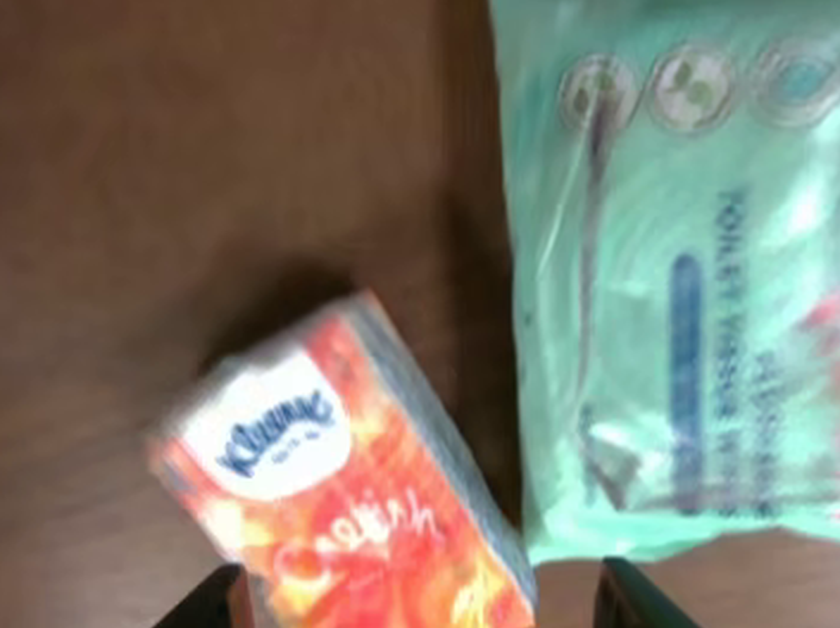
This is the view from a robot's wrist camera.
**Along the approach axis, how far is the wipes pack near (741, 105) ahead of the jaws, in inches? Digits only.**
2.3

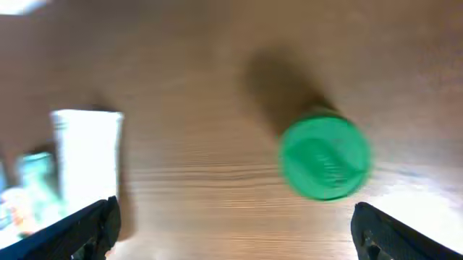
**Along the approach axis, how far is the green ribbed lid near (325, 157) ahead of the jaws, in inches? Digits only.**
2.9

